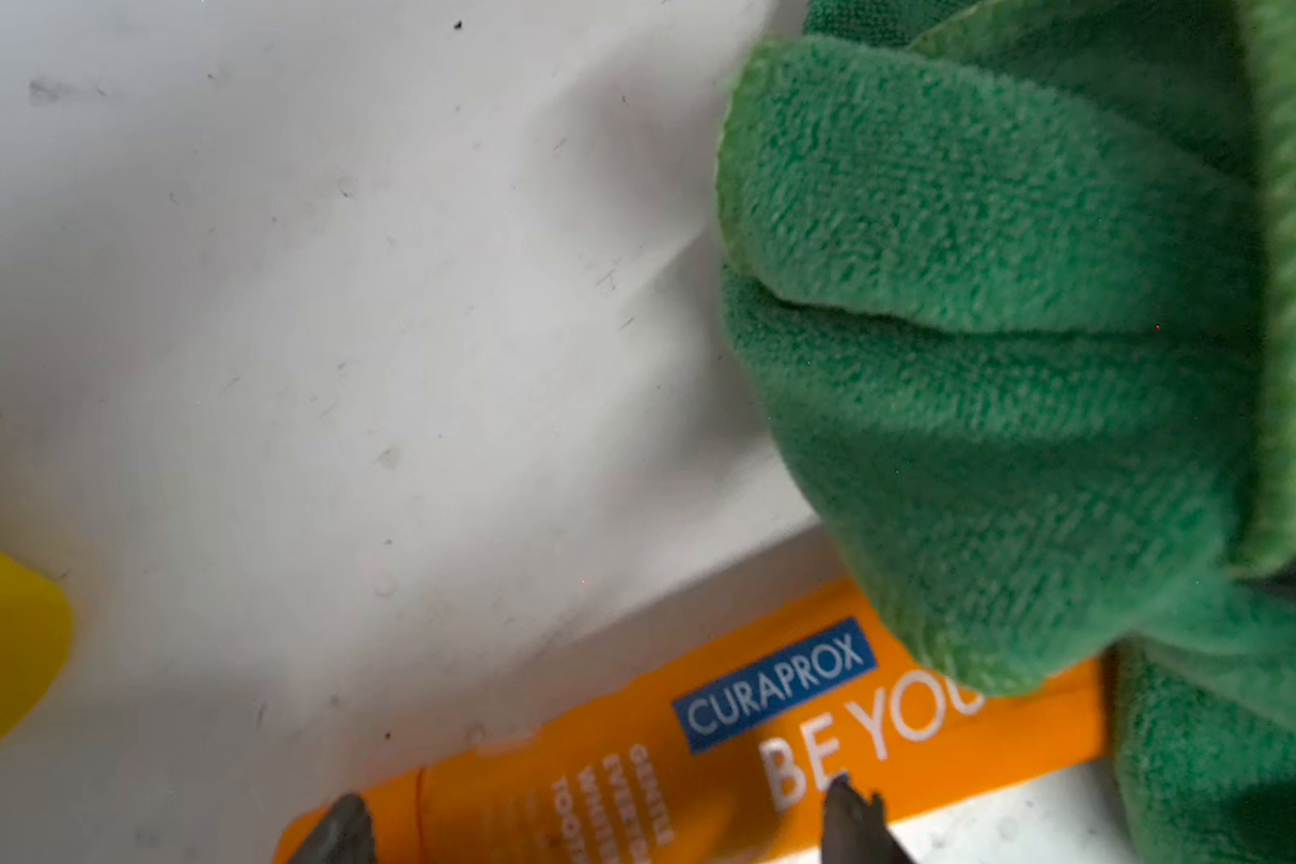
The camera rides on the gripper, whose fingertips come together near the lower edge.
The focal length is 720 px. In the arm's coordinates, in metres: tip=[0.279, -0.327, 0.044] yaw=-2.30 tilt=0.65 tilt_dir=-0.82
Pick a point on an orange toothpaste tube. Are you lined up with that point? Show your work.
Orange toothpaste tube: at (691, 780)
Going straight down, the gripper lands at: (585, 789)
Offset right in the image ≈ 0.016 m
Offset up in the image ≈ 0.001 m
Image right, in the arm's axes = (cos(yaw), sin(yaw)) = (cos(-2.30), sin(-2.30)) = (-0.666, -0.746)
Image up, in the arm's axes = (-sin(yaw), cos(yaw)) = (0.746, -0.666)
Move = offset right · image right + offset up · image up = 0.016 · (-0.666, -0.746) + 0.001 · (0.746, -0.666) = (-0.010, -0.013) m
New position = tip + move = (0.279, -0.327) + (-0.010, -0.013) = (0.269, -0.340) m
Length of the move = √((-0.010)² + (-0.013)²) = 0.016 m
Lined up (within 0.02 m)? 0.016 < 0.02, so yes
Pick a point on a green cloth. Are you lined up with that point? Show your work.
Green cloth: at (1012, 319)
Going straight down, the gripper lands at: (585, 789)
Offset right in the image ≈ 0.044 m
Offset up in the image ≈ 0.056 m
Image right, in the arm's axes = (cos(yaw), sin(yaw)) = (cos(-2.30), sin(-2.30)) = (-0.666, -0.746)
Image up, in the arm's axes = (-sin(yaw), cos(yaw)) = (0.746, -0.666)
Move = offset right · image right + offset up · image up = 0.044 · (-0.666, -0.746) + 0.056 · (0.746, -0.666) = (0.012, -0.070) m
New position = tip + move = (0.279, -0.327) + (0.012, -0.070) = (0.291, -0.397) m
Length of the move = √(0.012² + (-0.070)²) = 0.071 m
Lined up (within 0.02 m)? 0.071 ≥ 0.02, so no
